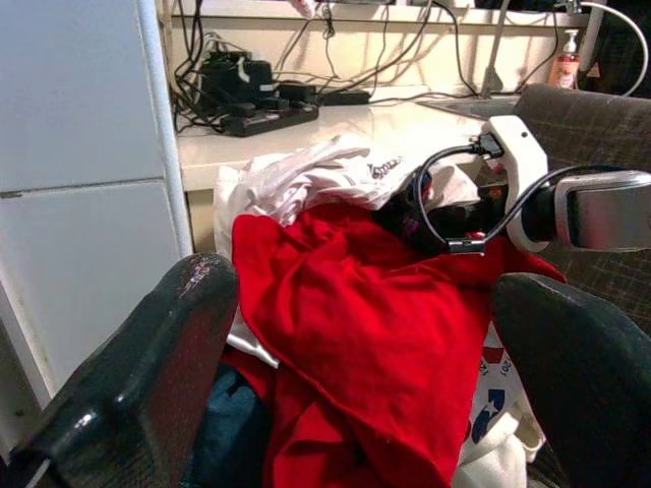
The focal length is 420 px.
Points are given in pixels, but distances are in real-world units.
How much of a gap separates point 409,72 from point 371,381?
3.140ft

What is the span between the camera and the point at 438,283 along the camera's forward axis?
1.094 ft

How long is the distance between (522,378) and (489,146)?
27.8 cm

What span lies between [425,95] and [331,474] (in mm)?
986

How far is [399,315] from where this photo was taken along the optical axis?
301mm

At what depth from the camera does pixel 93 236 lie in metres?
0.33

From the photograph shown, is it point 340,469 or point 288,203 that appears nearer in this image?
point 340,469

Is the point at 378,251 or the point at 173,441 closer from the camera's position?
the point at 173,441

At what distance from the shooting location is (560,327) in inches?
3.03

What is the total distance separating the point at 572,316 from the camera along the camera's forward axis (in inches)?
2.91

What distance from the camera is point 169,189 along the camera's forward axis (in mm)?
341

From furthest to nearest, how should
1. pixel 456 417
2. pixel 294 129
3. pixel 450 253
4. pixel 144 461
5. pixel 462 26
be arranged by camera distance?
1. pixel 462 26
2. pixel 294 129
3. pixel 450 253
4. pixel 456 417
5. pixel 144 461

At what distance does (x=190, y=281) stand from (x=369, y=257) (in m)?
0.31

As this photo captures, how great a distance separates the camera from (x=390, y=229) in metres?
0.42

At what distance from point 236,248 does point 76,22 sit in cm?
18.9

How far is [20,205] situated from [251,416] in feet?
0.74

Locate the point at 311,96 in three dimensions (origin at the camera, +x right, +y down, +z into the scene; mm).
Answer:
(-35, -298, 831)

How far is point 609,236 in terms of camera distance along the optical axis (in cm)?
27.7

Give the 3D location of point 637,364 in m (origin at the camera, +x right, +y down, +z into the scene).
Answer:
(0.046, 0.018, 0.062)

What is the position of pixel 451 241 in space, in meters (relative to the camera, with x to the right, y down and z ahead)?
(0.097, -0.002, 0.329)

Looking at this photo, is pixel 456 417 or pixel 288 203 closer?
pixel 456 417

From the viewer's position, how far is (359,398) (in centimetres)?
27.1

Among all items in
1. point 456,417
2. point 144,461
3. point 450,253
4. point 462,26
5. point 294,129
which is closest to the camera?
point 144,461
